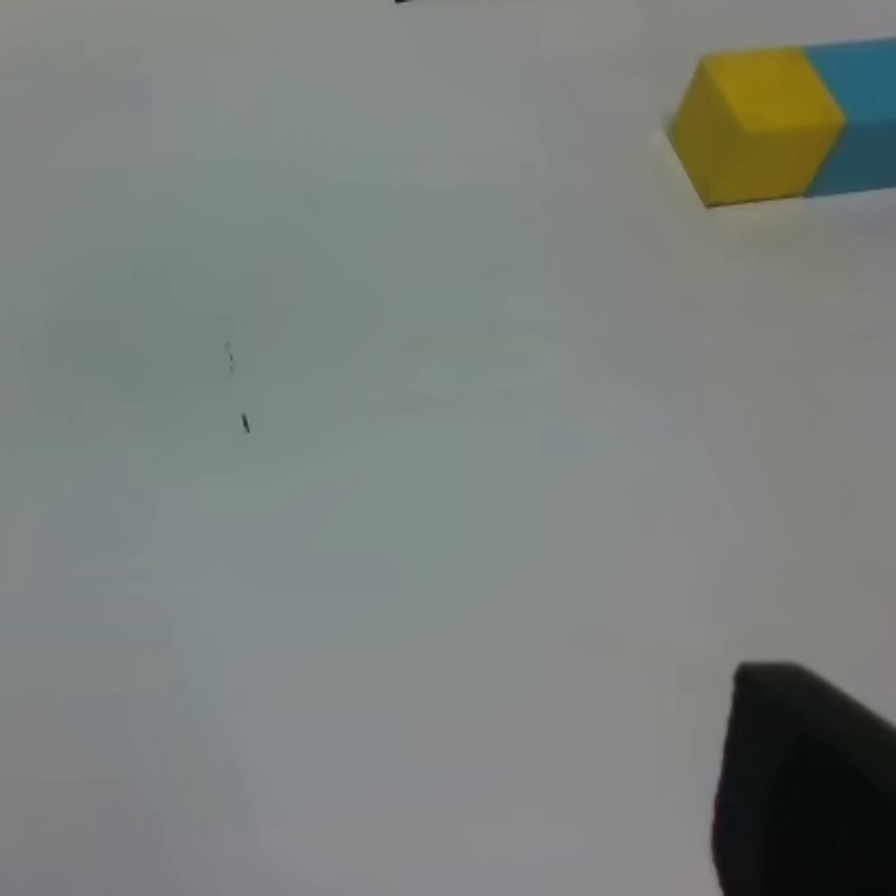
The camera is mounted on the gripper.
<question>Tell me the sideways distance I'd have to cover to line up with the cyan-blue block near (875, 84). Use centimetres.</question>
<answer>right by 20.9</answer>
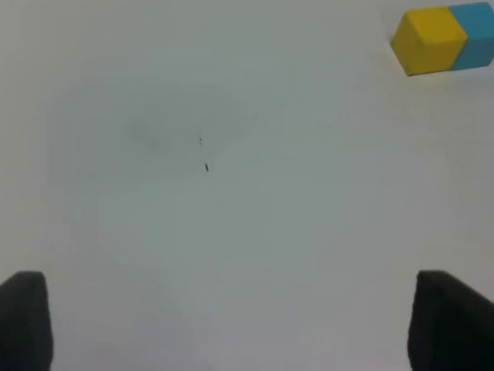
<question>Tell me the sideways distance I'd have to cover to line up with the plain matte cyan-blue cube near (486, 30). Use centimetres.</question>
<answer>right by 21.2</answer>
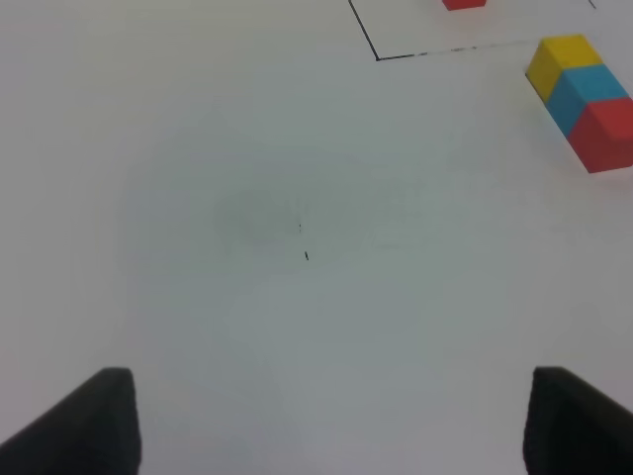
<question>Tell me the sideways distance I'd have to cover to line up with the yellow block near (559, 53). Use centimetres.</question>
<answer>right by 19.1</answer>
